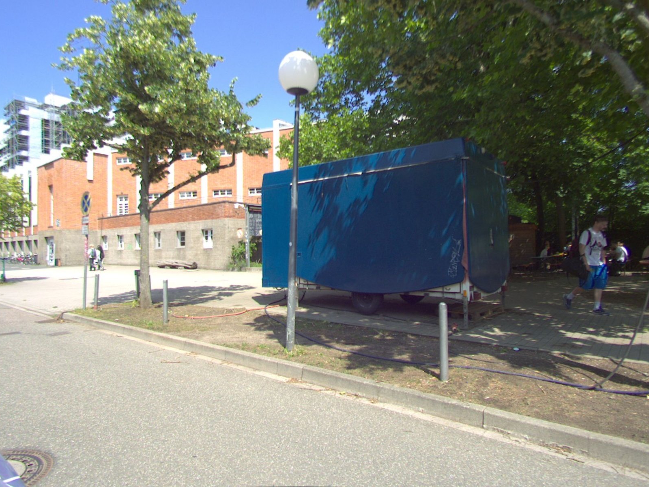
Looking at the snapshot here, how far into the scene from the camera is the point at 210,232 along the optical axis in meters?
25.4

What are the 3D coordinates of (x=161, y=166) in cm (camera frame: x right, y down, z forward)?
(-495, -229, 1204)

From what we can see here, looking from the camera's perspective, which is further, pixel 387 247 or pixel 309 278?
pixel 309 278

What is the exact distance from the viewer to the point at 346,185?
7861mm

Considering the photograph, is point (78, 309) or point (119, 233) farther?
point (119, 233)

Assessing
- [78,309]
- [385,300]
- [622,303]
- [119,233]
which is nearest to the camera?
[385,300]

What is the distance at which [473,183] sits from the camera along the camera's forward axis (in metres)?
6.65

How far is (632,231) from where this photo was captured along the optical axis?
22.0 meters

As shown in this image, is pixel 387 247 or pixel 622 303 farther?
pixel 622 303

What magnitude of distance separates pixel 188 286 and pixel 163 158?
21.9 ft

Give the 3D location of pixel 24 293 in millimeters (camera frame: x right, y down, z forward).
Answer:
(-11859, 1921, 15346)

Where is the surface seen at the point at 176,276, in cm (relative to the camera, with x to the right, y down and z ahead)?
(-864, 186, 2313)

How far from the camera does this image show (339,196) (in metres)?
7.93

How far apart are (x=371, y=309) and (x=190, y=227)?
69.9 feet

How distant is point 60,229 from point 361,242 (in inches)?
1350

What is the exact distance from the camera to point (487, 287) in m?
6.65

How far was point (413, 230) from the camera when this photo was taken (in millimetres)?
7052

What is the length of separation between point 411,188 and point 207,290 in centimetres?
997

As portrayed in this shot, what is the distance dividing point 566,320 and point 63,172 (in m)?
37.4

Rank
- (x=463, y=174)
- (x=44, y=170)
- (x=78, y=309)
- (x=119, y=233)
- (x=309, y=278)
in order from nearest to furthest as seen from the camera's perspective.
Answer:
(x=463, y=174) < (x=309, y=278) < (x=78, y=309) < (x=119, y=233) < (x=44, y=170)

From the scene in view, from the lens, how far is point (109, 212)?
3590cm

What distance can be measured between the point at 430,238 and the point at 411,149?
5.06 feet

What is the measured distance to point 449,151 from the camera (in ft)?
22.0
